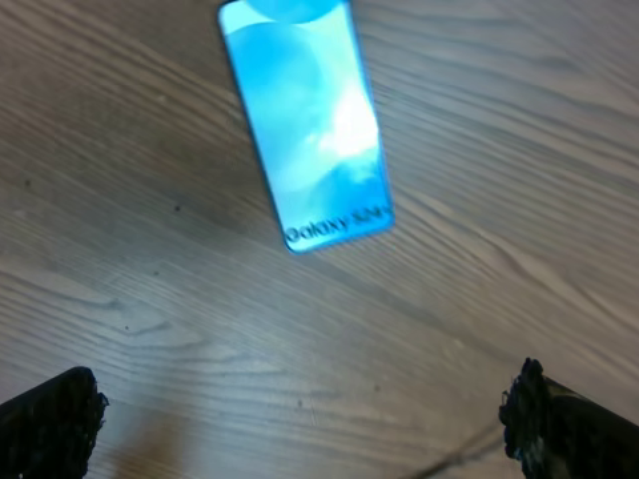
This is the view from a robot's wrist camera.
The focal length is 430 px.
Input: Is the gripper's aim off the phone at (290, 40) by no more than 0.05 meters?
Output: no
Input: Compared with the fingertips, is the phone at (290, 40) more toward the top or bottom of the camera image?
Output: top
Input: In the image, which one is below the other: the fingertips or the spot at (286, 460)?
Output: the spot at (286, 460)
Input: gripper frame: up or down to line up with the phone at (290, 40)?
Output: up
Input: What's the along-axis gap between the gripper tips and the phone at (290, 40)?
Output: 0.202 meters
